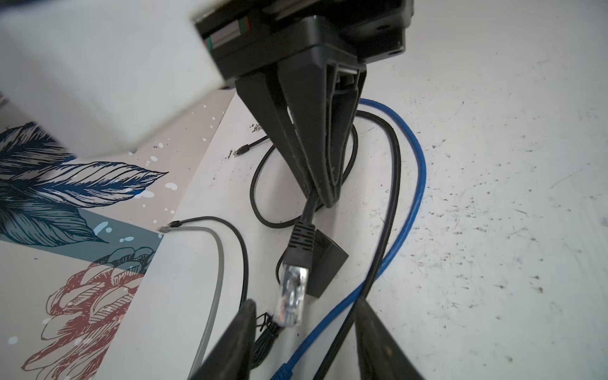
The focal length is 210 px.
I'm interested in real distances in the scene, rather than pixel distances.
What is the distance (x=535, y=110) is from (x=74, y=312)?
725 mm

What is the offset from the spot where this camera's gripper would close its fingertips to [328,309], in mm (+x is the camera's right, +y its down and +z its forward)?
(25, 56, 102)

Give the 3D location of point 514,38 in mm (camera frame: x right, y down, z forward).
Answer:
(217, -140, 217)

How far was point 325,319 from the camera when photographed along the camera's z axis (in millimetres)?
189

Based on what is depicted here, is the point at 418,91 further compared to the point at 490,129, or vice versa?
the point at 418,91

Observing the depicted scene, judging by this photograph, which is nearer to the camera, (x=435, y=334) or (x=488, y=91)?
(x=435, y=334)

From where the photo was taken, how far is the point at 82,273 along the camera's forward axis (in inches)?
16.52

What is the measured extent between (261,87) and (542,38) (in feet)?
0.919

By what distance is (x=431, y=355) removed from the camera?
14.3 cm

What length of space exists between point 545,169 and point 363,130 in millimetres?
168

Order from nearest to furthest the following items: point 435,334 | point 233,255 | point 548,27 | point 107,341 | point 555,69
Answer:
point 435,334, point 555,69, point 548,27, point 233,255, point 107,341

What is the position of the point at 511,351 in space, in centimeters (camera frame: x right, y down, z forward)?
(12.2, 9.1, 12.4)

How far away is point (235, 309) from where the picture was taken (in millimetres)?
261

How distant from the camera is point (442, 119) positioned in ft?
0.726

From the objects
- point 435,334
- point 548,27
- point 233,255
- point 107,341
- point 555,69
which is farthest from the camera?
point 107,341

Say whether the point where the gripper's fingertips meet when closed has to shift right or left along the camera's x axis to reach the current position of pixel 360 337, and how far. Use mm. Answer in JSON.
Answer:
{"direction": "right", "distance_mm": 23}

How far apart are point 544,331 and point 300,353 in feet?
0.539

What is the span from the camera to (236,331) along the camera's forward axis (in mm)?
74

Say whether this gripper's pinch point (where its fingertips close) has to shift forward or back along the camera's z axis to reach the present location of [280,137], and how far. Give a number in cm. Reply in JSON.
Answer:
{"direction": "forward", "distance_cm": 1.8}

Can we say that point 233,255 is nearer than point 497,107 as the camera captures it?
No

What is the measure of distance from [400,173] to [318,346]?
0.169m

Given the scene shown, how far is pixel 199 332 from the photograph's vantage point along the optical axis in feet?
0.916

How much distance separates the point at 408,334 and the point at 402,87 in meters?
0.257

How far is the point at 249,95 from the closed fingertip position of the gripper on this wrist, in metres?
0.097

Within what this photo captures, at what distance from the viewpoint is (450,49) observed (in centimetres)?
26.0

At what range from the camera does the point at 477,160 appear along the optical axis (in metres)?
0.184

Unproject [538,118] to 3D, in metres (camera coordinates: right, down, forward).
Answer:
(0.191, -0.050, 0.172)
